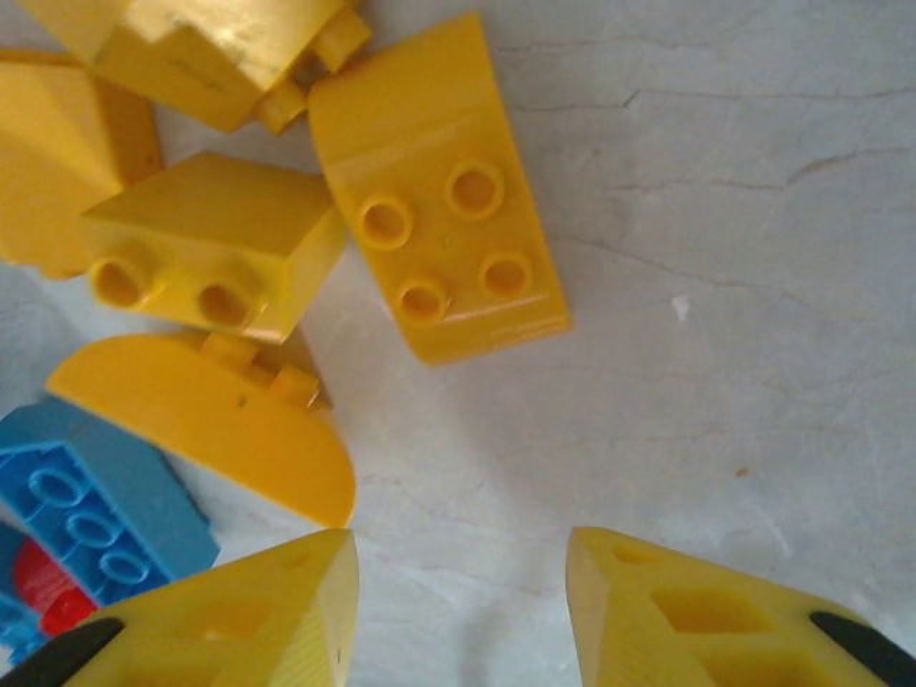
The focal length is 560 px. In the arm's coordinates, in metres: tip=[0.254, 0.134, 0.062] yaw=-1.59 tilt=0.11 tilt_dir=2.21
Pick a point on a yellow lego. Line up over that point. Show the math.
Yellow lego: pixel (415, 143)
Where the gripper would land: (476, 383)
Offset right in the picture ≈ -0.008 m
Offset up in the picture ≈ 0.060 m
Picture right, in the arm's axes = (cos(yaw), sin(yaw)) = (cos(-1.59), sin(-1.59)) = (-0.019, -1.000)
Picture up, in the arm's axes = (-sin(yaw), cos(yaw)) = (1.000, -0.019)
Move = offset right × picture right + offset up × picture up = -0.008 × (-0.019, -1.000) + 0.060 × (1.000, -0.019) = (0.060, 0.007) m
Target = tip + move = (0.254, 0.134) + (0.060, 0.007) = (0.314, 0.141) m
Length of the move = √(0.060² + 0.007²) = 0.060 m
Lined up before the move (within 0.02 m)? 0.060 ≥ 0.02, so no
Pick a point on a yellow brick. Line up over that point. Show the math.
Yellow brick: pixel (223, 244)
Where the gripper would land: (476, 383)
Offset right in the picture ≈ -0.035 m
Offset up in the picture ≈ 0.049 m
Picture right, in the arm's axes = (cos(yaw), sin(yaw)) = (cos(-1.59), sin(-1.59)) = (-0.019, -1.000)
Picture up, in the arm's axes = (-sin(yaw), cos(yaw)) = (1.000, -0.019)
Move = offset right × picture right + offset up × picture up = -0.035 × (-0.019, -1.000) + 0.049 × (1.000, -0.019) = (0.050, 0.034) m
Target = tip + move = (0.254, 0.134) + (0.050, 0.034) = (0.304, 0.168) m
Length of the move = √(0.050² + 0.034²) = 0.060 m
Lined up before the move (within 0.02 m)? 0.060 ≥ 0.02, so no
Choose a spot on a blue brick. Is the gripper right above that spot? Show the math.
Blue brick: pixel (96, 494)
Where the gripper would land: (476, 383)
Offset right in the picture ≈ -0.099 m
Offset up in the picture ≈ -0.030 m
Picture right, in the arm's axes = (cos(yaw), sin(yaw)) = (cos(-1.59), sin(-1.59)) = (-0.019, -1.000)
Picture up, in the arm's axes = (-sin(yaw), cos(yaw)) = (1.000, -0.019)
Move = offset right × picture right + offset up × picture up = -0.099 × (-0.019, -1.000) + (-0.030) × (1.000, -0.019) = (-0.028, 0.100) m
Target = tip + move = (0.254, 0.134) + (-0.028, 0.100) = (0.226, 0.234) m
Length of the move = √((-0.028)² + 0.100²) = 0.104 m
Lined up (within 0.02 m)? 0.104 ≥ 0.02, so no
